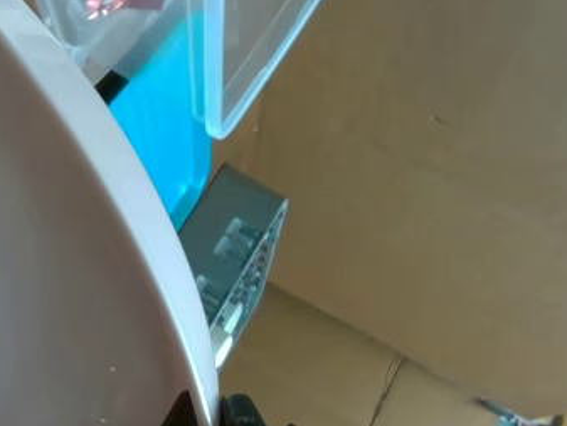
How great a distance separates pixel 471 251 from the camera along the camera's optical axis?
86.6 centimetres

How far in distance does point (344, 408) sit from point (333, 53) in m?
0.916

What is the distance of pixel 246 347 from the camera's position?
1.323 metres

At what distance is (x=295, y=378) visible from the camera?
51.88 inches

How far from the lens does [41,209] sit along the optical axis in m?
0.086

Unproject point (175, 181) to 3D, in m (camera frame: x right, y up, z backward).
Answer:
(-0.119, 0.035, -0.592)

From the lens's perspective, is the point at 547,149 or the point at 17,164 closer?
the point at 17,164

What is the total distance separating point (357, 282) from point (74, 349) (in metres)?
1.055

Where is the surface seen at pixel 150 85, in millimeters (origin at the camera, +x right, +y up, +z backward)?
(-106, 101, -425)

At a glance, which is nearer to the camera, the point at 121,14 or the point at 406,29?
the point at 121,14

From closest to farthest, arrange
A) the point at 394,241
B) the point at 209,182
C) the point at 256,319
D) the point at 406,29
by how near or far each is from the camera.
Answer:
1. the point at 406,29
2. the point at 209,182
3. the point at 394,241
4. the point at 256,319

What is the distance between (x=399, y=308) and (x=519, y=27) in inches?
27.46

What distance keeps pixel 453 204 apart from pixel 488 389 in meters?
0.649

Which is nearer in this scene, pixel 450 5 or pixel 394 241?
pixel 450 5

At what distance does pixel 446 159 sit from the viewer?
2.409 ft

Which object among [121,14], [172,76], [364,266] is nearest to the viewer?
[121,14]

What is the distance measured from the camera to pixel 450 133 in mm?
697

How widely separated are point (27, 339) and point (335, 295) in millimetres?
1155

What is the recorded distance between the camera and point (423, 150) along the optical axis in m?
0.742

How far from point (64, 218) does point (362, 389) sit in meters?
1.341

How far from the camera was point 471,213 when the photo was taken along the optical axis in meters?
0.794

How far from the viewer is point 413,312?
1.127 metres

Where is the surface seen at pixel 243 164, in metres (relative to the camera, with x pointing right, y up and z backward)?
(-0.068, 0.079, -0.891)
